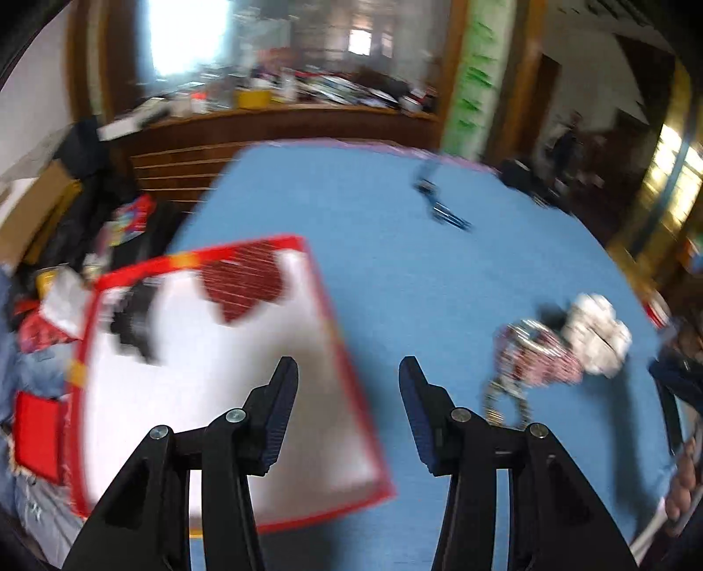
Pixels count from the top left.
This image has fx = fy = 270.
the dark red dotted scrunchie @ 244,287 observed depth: 226 millimetres
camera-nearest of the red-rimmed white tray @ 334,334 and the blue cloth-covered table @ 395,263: the red-rimmed white tray
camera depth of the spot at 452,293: 303 millimetres
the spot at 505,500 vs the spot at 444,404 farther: the spot at 505,500
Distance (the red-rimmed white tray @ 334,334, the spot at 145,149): 1022 millimetres
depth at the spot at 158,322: 224 millimetres
